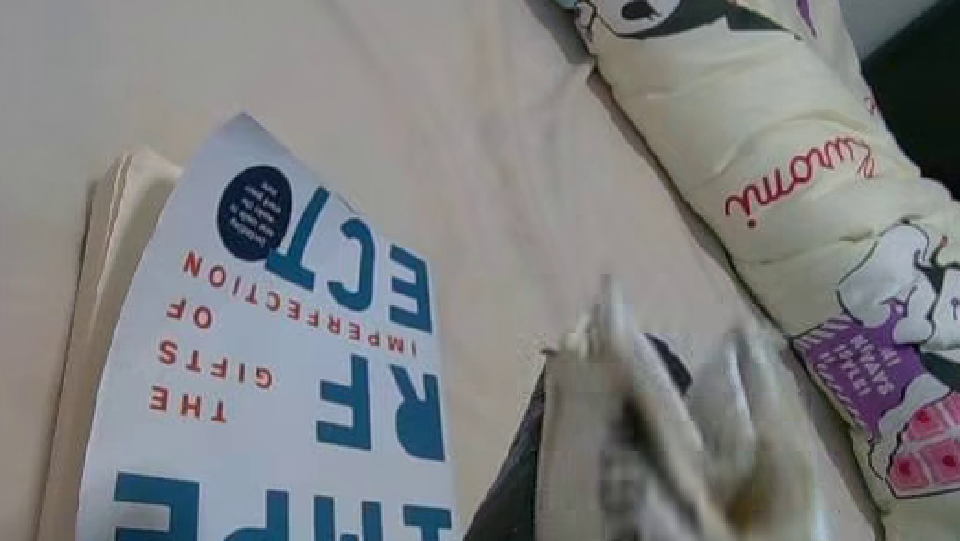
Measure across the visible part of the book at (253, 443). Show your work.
Real size ≈ 14.3 cm
Endpoints: (57, 422), (451, 466)
Size in the image = √((451 - 57)² + (466 - 422)²) = 396 px
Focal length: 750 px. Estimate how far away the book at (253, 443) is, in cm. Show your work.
Distance = focal length × real size / size in the image = 750 × 14.3 / 396 = 27.1 cm
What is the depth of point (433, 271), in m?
0.37
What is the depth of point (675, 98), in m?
0.57
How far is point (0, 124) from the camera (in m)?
0.27
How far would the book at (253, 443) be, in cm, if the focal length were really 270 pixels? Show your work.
Distance = focal length × real size / size in the image = 270 × 14.3 / 396 = 9.8 cm
